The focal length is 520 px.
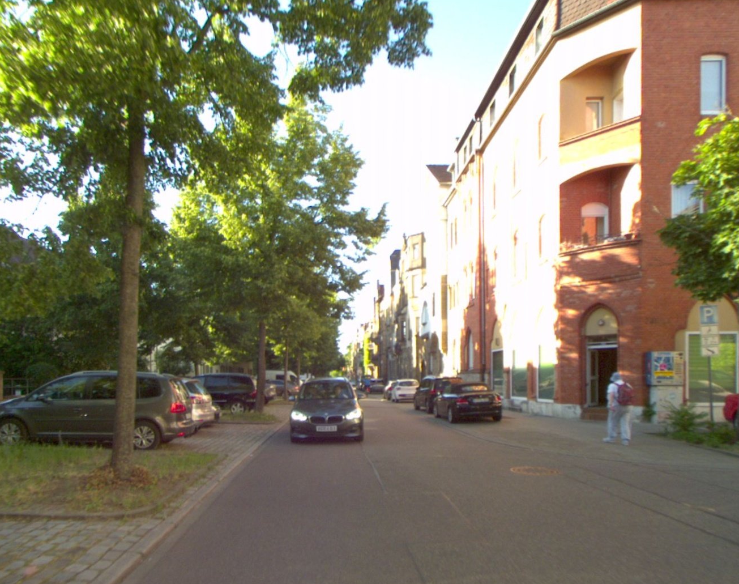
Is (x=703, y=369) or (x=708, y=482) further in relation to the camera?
(x=703, y=369)

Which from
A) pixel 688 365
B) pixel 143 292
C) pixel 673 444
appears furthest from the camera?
pixel 143 292

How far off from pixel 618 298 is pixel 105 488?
52.4 feet

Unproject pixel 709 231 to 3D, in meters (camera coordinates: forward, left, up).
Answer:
(13.02, -7.76, 1.27)

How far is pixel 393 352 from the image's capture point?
66.1m

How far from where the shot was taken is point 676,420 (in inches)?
510

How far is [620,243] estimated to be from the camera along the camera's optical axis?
17242 mm

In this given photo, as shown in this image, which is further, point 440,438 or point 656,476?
point 440,438

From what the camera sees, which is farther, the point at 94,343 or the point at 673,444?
the point at 94,343

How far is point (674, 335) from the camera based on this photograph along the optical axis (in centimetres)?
1658

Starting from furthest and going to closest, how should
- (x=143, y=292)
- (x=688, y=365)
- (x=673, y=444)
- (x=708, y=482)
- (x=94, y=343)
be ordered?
(x=94, y=343), (x=143, y=292), (x=688, y=365), (x=673, y=444), (x=708, y=482)

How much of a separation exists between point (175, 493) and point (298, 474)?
2.33m

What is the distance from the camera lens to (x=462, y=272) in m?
31.4

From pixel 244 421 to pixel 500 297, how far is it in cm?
1342

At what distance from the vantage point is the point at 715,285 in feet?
40.9

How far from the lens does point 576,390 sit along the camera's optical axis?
17576 millimetres

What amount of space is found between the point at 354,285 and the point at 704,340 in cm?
988

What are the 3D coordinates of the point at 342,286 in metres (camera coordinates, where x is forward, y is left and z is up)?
(18.83, 1.05, 0.15)

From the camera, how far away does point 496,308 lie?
25.5 m

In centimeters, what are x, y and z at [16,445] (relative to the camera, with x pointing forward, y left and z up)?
(923, 696, -295)

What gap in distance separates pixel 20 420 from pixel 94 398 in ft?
4.83

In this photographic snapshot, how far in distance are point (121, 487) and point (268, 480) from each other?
8.36 ft

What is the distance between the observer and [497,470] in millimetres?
9058
